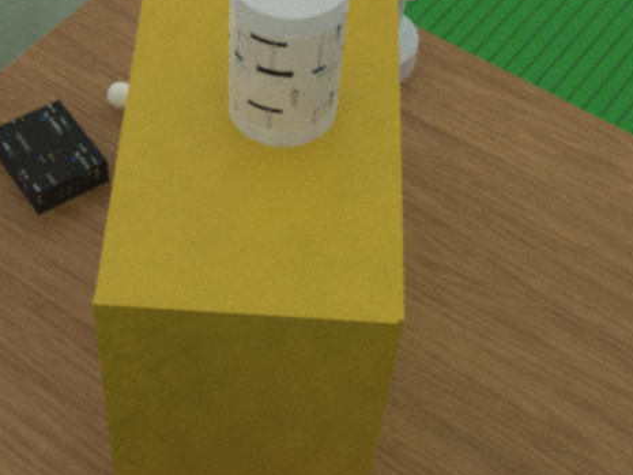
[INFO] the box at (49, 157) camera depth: 1105 millimetres.
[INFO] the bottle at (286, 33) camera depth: 713 millimetres.
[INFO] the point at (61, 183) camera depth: 1090 millimetres.
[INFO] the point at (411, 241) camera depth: 1111 millimetres.
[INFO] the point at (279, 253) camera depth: 737 millimetres.
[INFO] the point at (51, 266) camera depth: 1069 millimetres.
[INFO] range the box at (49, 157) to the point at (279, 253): 431 millimetres.
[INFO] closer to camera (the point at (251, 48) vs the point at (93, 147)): The point at (251, 48).
